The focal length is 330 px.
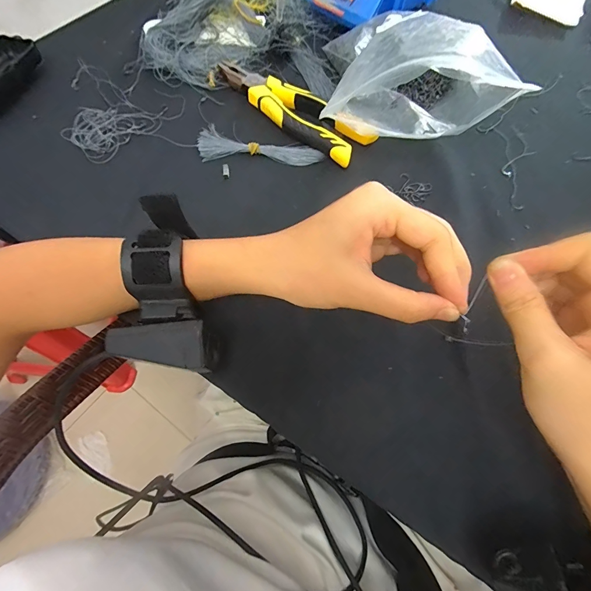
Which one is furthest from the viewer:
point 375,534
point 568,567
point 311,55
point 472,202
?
point 311,55

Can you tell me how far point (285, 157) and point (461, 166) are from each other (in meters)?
0.172

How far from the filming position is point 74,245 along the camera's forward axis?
0.212 m

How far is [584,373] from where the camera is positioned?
0.136m

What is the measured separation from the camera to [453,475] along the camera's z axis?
0.665 ft

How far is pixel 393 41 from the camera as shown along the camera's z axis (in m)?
0.269

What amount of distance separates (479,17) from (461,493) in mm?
568

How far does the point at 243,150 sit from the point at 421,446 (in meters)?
0.295

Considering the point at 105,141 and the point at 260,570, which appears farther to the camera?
the point at 105,141

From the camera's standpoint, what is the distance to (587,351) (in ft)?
0.486

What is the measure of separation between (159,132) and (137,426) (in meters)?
0.878

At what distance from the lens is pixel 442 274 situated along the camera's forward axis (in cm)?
17.0

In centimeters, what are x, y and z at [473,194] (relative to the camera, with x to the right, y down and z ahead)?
(16.7, -9.4, 30.6)

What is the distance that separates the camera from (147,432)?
94.5 cm

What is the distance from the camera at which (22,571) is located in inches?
6.90

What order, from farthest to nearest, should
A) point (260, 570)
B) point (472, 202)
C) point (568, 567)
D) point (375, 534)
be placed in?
point (375, 534)
point (472, 202)
point (260, 570)
point (568, 567)

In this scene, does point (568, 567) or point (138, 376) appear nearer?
point (568, 567)

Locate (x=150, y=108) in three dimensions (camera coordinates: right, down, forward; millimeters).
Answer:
(-154, -198, 346)

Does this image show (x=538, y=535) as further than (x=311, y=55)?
No

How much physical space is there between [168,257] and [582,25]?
61.6cm

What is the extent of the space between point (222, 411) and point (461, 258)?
366mm

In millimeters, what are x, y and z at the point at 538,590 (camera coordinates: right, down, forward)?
(109, 132, 147)

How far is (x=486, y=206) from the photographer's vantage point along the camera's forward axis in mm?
300
